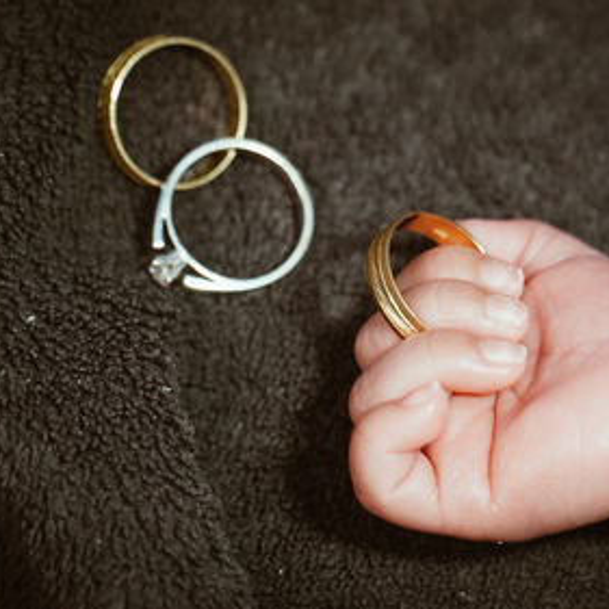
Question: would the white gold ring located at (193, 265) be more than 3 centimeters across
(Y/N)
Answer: N.

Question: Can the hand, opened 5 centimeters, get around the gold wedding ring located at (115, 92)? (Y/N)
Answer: Y.

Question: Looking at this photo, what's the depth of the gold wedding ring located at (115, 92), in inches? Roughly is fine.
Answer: 6 inches.

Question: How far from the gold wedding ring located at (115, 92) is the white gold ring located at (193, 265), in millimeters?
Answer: 26 millimeters.

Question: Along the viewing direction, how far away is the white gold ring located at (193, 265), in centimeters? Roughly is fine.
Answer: 15 centimeters.

